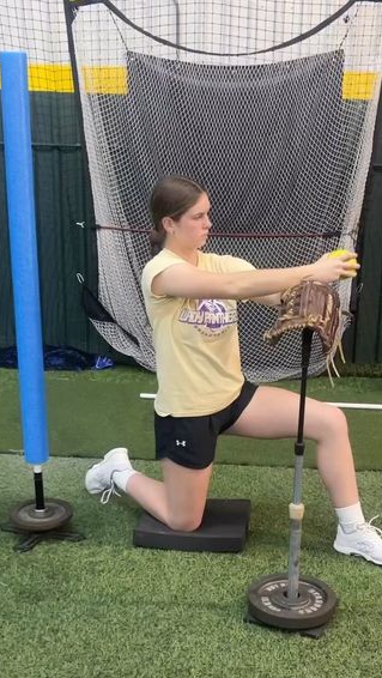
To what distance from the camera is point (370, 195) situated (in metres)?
4.82

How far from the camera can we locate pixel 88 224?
5.19m

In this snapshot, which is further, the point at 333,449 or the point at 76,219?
the point at 76,219

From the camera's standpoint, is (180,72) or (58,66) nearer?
(180,72)

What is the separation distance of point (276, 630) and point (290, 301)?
97 cm

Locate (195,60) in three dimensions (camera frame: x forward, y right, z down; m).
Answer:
(5.08, 0.04, -1.81)

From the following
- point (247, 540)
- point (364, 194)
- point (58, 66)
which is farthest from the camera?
point (58, 66)

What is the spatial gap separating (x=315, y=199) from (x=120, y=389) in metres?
1.62

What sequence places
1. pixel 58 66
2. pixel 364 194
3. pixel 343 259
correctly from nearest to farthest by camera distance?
1. pixel 343 259
2. pixel 364 194
3. pixel 58 66

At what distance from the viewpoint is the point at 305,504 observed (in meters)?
3.08

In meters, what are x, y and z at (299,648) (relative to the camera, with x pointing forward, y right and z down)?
(2.10, 0.31, 0.88)

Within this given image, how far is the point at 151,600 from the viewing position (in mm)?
2364

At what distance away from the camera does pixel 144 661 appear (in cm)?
206

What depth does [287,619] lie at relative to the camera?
215cm

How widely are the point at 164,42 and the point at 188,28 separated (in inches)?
46.1

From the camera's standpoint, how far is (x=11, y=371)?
499 centimetres

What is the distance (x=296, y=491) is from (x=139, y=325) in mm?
2421

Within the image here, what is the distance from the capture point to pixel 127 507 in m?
3.06

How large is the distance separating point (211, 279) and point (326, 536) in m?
1.13

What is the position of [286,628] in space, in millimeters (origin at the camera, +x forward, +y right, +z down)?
(2163, 280, 846)

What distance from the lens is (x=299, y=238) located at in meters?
4.33

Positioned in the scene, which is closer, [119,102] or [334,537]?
[334,537]

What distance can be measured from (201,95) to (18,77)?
6.13 feet
